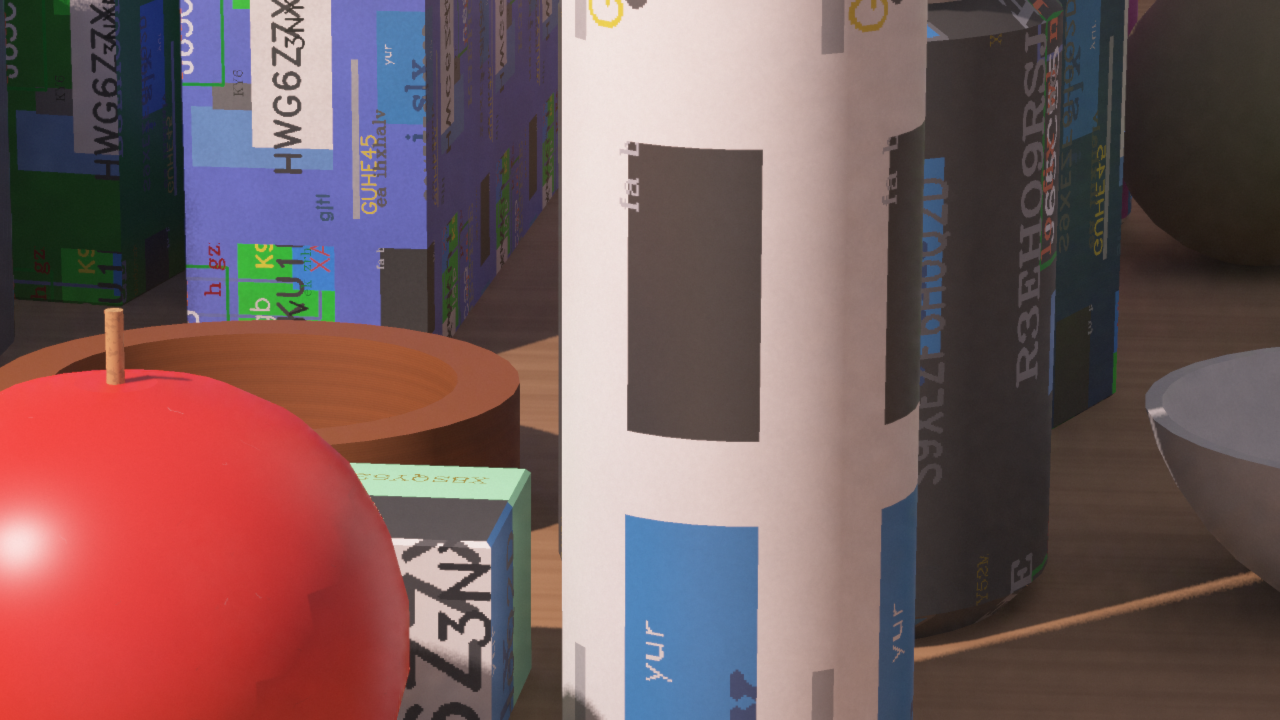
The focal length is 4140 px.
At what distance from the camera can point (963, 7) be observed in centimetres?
67.4

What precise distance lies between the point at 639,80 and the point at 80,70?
364 millimetres

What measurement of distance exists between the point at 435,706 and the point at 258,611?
0.318 feet

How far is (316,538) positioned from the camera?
0.553 meters

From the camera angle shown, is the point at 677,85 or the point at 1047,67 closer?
the point at 677,85

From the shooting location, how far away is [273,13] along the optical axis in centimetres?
86.1

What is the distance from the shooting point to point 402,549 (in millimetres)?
630

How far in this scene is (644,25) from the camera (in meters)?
0.581

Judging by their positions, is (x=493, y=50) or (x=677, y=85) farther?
(x=493, y=50)

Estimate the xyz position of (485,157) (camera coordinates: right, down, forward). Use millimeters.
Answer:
(-35, -46, 944)

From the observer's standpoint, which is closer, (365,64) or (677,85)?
(677,85)

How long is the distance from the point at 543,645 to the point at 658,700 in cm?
9.2

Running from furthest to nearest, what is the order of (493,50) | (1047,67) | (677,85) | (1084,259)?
1. (493,50)
2. (1084,259)
3. (1047,67)
4. (677,85)

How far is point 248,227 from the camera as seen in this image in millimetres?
872

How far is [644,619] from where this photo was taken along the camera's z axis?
1.973 ft

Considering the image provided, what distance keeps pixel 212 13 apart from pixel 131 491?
332 mm

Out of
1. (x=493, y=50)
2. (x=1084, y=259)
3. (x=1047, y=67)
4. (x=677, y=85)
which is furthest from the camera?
(x=493, y=50)

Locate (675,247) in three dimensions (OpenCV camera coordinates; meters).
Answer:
(0.005, -0.016, 0.586)

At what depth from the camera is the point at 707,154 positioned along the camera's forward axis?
582 mm

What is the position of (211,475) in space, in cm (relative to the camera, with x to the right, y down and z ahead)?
(-5.7, 1.5, 54.8)

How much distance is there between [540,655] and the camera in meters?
0.688

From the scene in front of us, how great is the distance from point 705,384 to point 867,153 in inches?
1.58

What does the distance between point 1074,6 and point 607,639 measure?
0.253 metres
